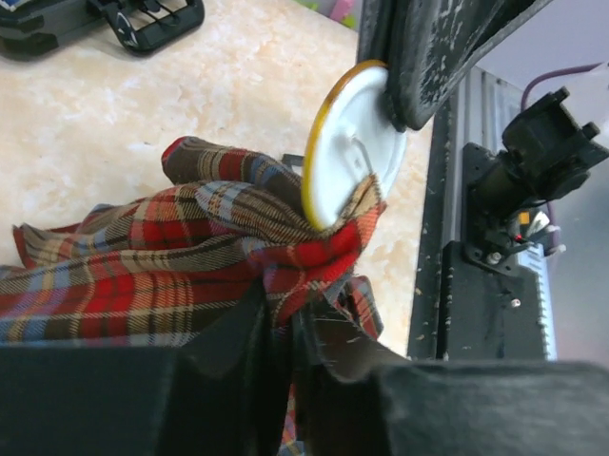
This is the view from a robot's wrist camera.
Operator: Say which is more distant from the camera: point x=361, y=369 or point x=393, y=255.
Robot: point x=393, y=255
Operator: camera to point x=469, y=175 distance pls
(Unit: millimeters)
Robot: 535
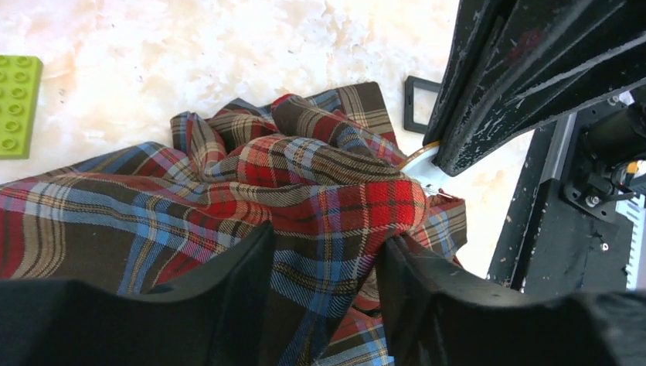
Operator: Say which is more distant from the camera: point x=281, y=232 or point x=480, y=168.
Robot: point x=480, y=168
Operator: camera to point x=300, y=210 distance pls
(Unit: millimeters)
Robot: 147
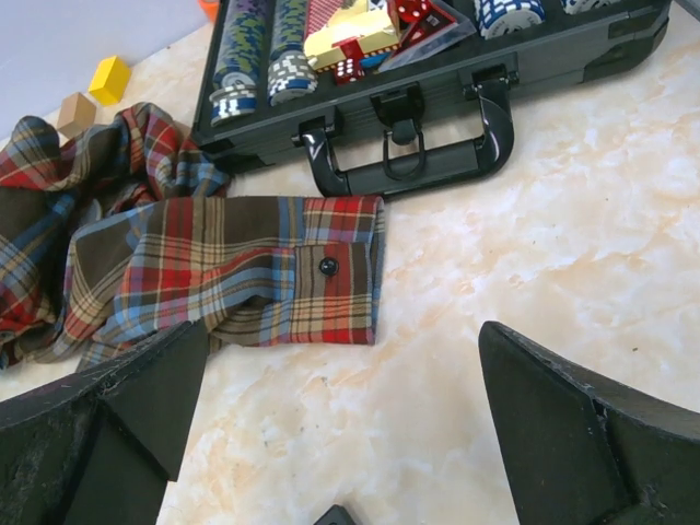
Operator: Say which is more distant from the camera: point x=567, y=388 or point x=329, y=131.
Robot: point x=329, y=131
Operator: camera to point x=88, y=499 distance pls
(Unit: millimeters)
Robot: 85
